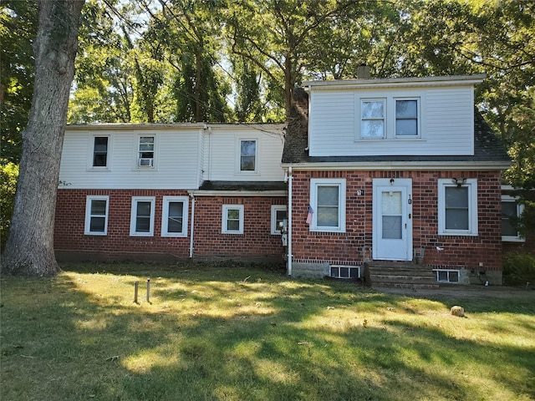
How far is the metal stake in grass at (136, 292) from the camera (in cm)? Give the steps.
Edges: (136, 280), (136, 303)
Actual size ≈ 40.6 cm
Size in pixels = 303 - 280 = 23 px
Focal length ≈ 350 px
Depth = focal length × actual size / size in pixels = 350 × 40.6 / 23 = 617.8 cm
